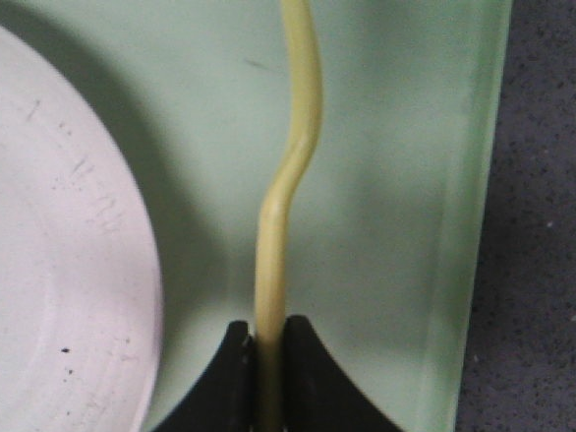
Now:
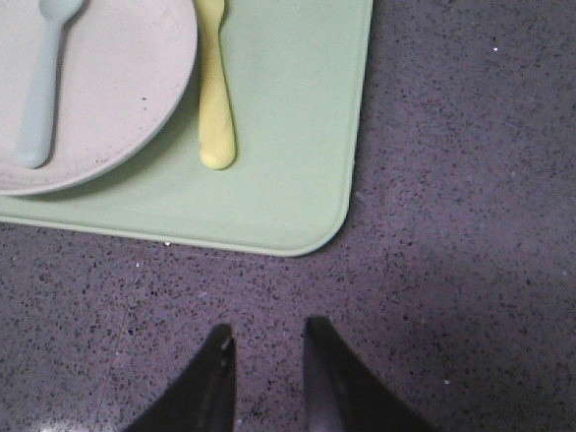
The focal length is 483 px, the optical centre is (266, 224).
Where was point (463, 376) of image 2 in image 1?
out of view
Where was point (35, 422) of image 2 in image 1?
out of view
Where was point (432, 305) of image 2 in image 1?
out of view
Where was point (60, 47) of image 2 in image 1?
out of view
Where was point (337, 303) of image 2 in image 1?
out of view
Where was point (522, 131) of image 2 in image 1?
out of view
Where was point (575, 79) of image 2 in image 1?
out of view
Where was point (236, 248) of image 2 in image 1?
out of view
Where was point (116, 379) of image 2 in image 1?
out of view
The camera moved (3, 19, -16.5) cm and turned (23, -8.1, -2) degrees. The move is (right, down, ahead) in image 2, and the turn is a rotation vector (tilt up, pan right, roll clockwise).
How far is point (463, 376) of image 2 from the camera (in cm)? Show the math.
In image 1: out of view, so can't triangulate
Depth by eye ≈ 24.5 cm
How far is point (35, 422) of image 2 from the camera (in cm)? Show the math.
In image 1: out of view, so can't triangulate
Depth by eye ≈ 25.9 cm
